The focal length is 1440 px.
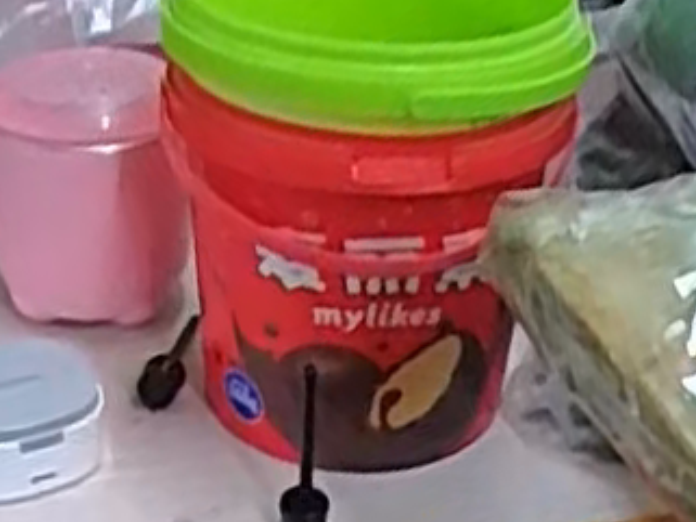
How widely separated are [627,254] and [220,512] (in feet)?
0.61

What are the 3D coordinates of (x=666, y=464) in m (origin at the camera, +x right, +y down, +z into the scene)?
(0.063, 0.040, 0.286)

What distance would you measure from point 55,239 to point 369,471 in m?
0.16

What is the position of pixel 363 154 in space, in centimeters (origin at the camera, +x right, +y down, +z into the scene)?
(0.4, -3.1, 41.3)

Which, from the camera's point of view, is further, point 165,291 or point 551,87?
point 165,291

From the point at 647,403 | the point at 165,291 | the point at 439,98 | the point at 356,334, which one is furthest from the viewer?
the point at 165,291

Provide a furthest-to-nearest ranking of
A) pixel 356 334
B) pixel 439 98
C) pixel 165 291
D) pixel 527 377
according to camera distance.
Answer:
pixel 165 291 > pixel 527 377 > pixel 356 334 > pixel 439 98

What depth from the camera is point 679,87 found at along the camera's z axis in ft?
1.45

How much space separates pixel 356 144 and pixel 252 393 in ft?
0.37

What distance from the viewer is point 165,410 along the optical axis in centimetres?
51.1

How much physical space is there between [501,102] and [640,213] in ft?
0.26

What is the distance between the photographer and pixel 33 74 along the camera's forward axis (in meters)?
0.53

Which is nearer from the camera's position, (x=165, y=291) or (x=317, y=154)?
(x=317, y=154)

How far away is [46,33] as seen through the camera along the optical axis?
579 millimetres

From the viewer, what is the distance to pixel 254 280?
457 mm

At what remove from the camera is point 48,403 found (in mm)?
463

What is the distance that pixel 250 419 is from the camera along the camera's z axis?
494mm

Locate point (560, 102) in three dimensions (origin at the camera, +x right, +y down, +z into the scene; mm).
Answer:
(65, -49, 442)

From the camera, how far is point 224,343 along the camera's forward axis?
19.24 inches

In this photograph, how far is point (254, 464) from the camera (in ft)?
1.59

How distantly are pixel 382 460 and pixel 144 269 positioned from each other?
0.460ft

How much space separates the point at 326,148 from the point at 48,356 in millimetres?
133

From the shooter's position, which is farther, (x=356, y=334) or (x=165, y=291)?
(x=165, y=291)
